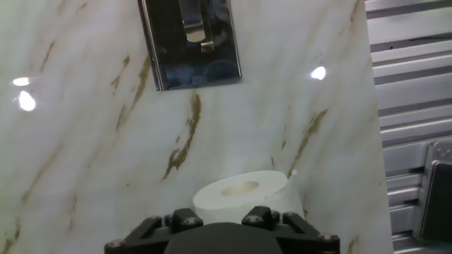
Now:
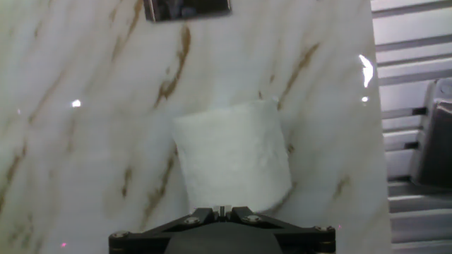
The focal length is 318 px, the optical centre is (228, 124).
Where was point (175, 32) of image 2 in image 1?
[184, 99]
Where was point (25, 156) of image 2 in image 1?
[18, 239]
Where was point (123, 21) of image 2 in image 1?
[127, 90]
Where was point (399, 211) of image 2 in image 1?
out of view
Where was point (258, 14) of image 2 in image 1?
[269, 82]
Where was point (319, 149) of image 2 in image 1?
[330, 210]
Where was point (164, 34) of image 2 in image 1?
[173, 103]
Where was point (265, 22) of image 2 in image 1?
[275, 90]
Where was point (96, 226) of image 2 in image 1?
out of view
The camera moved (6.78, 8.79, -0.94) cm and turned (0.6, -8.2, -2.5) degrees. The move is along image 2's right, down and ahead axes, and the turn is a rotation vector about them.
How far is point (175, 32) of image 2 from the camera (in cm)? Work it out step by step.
Same point in image 1: (184, 99)
Lens distortion: small
With the camera's turn undone = (184, 99) rotated by (-0.6, 8.2, 2.5) degrees = (231, 102)
Parallax in y = 102 - 32 = 70 px
Pixels from centre = 102 - 124 = -22 px
Depth = (focal length * move down - pixels from centre * move ahead) / parallax = (318 * 8.79 - (-22) * (-0.94)) / 70 = (2795.22 - 20.68) / 70 = 2774.54 / 70 = 39.6 cm
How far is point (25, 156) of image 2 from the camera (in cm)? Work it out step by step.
Same point in image 1: (18, 239)
Lens distortion: small
With the camera's turn undone = (18, 239) rotated by (-0.6, 8.2, 2.5) degrees = (73, 226)
Parallax in y = 226 - 156 = 70 px
Pixels from centre = 226 - 124 = 102 px
Depth = (focal length * move down - pixels from centre * move ahead) / parallax = (318 * 8.79 - 102 * (-0.94)) / 70 = (2795.22 - (-95.88)) / 70 = 2891.1 / 70 = 41.3 cm
